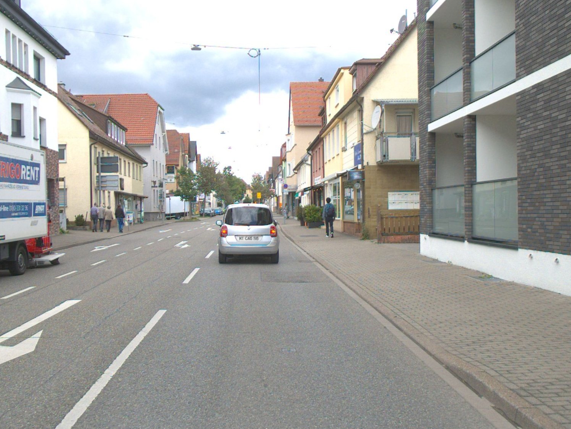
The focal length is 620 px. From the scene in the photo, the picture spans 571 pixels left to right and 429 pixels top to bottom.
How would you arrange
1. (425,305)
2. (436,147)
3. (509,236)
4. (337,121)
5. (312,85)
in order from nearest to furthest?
(425,305)
(509,236)
(436,147)
(337,121)
(312,85)

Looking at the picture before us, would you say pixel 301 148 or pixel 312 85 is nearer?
pixel 301 148

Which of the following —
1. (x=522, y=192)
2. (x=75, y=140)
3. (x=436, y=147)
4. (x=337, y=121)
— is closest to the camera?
(x=522, y=192)

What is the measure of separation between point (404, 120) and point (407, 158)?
7.52 feet

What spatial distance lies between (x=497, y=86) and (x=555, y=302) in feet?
17.2

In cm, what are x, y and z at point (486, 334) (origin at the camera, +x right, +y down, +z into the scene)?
(240, 136, 748)

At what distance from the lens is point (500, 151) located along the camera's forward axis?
46.2 ft

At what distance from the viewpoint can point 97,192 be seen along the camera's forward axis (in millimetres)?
41294

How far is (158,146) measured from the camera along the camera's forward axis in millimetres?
71931

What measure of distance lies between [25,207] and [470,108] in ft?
34.4

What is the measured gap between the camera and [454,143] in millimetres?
17835

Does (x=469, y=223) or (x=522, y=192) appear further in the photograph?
(x=469, y=223)

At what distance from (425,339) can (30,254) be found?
1164cm

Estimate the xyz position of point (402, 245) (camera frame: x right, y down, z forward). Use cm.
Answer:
(415, 105, 2220)

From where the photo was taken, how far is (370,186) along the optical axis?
2609 centimetres

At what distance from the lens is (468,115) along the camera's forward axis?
14.0m

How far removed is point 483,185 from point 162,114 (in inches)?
2503

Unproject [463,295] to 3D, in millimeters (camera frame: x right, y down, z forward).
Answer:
(2944, 1270, 10369)

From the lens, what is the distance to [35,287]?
41.9 ft

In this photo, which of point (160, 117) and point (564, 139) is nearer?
point (564, 139)

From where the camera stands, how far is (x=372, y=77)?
25.9 meters

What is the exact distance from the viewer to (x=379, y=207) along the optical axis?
77.7 ft

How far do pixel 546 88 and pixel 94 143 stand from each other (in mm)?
35458
